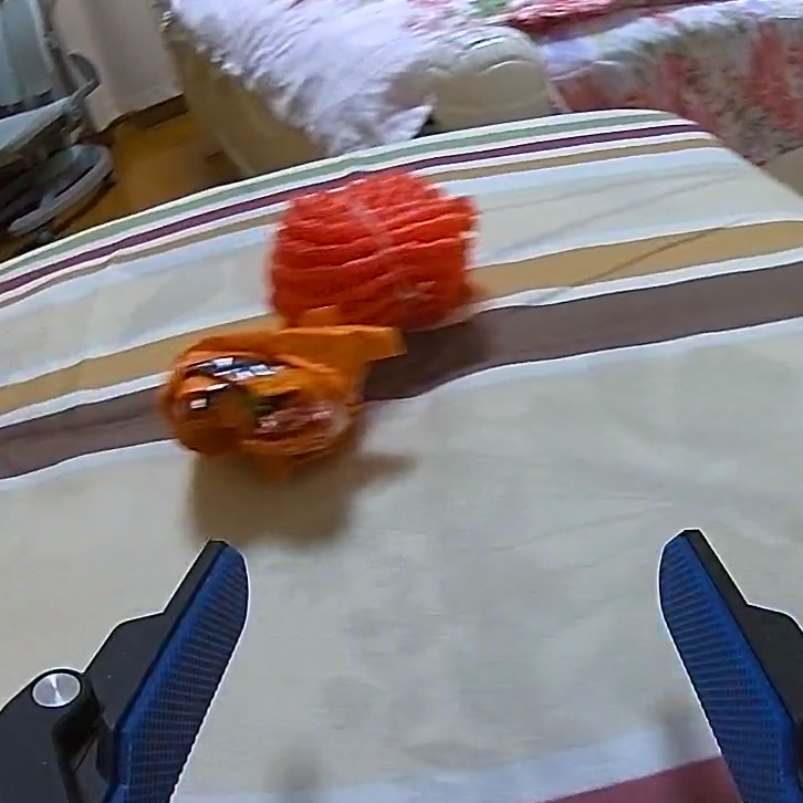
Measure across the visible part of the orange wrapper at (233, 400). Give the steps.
Real size ≈ 5.3 cm
Endpoints: (161, 402), (362, 397)
Apparent size = √((362 − 161)² + (402 − 397)²) = 201 px
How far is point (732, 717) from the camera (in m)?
0.080
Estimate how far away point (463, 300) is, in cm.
23.1
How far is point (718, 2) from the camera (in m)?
0.596
